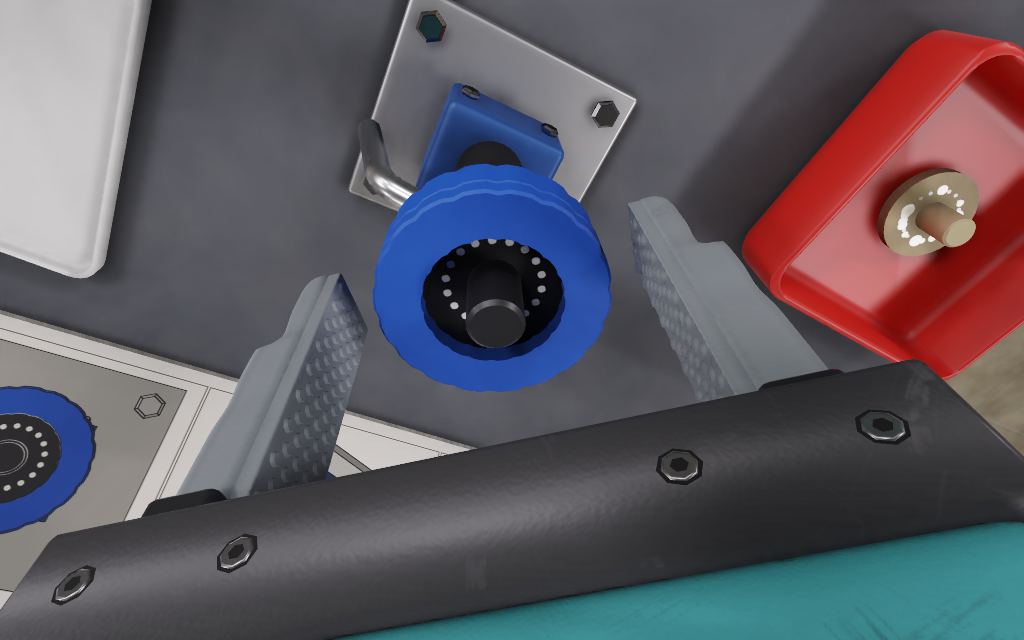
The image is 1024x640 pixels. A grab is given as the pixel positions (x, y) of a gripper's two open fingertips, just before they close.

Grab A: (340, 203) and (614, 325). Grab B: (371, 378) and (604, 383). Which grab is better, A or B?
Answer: A

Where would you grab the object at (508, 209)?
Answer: [[344, 268], [634, 260]]

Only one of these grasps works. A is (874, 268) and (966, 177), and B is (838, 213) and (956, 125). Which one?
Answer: A

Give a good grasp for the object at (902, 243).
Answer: [[887, 191], [980, 236]]

